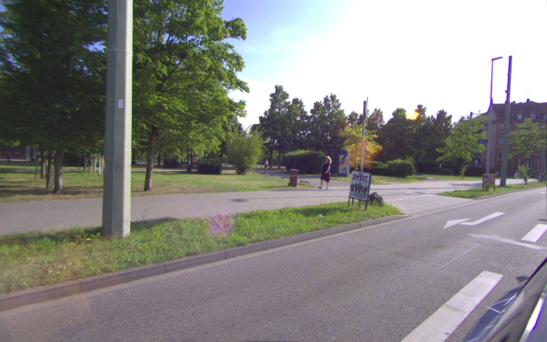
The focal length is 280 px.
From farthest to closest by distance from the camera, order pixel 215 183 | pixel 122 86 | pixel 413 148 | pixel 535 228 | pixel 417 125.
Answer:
pixel 417 125
pixel 413 148
pixel 215 183
pixel 535 228
pixel 122 86

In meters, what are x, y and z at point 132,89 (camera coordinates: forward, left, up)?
(5.12, 2.50, 1.35)

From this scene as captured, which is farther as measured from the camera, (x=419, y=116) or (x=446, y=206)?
(x=419, y=116)

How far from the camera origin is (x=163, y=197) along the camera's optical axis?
9.30 metres

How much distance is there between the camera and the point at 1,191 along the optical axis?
31.8 ft

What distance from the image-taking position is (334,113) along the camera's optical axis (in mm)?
49130

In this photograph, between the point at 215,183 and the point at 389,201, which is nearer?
the point at 389,201

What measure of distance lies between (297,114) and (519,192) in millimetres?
34906

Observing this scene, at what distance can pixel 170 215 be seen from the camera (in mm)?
6697

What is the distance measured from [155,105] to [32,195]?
462 centimetres

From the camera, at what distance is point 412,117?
55.5m

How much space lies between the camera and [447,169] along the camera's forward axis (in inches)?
2041

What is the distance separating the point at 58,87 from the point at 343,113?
4705 centimetres

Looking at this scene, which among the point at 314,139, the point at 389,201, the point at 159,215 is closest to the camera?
the point at 159,215

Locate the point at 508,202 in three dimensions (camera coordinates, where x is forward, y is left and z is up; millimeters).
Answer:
(12775, -10798, -1520)

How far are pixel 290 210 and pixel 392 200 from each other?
6.09 meters

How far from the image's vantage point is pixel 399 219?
27.5 ft

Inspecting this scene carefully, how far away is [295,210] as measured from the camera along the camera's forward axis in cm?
796

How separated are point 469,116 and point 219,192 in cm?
3895

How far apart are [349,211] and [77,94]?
843 centimetres

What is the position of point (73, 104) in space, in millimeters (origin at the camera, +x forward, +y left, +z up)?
(8261, 5741, 1780)

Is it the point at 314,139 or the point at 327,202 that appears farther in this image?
the point at 314,139

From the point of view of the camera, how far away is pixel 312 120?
55.5 m
